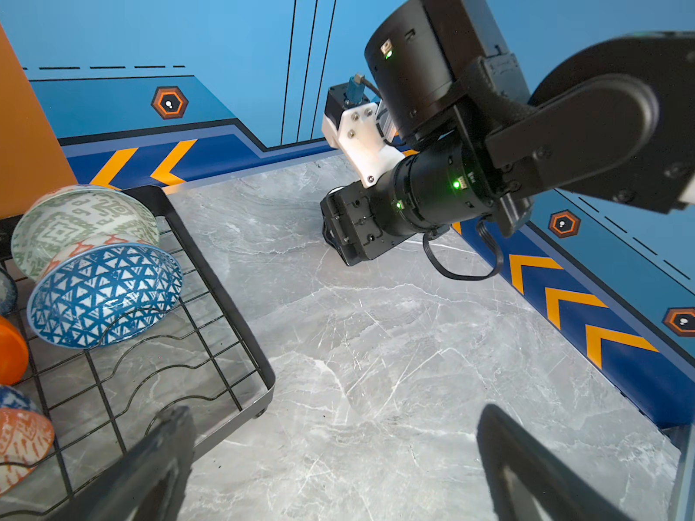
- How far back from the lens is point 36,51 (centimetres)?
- around 28.8 centimetres
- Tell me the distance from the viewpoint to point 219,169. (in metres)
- around 0.522 metres
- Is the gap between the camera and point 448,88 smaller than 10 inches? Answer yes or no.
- yes
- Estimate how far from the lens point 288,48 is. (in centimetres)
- around 45.1 centimetres
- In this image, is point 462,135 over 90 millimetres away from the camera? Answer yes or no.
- yes
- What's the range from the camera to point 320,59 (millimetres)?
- around 499 millimetres
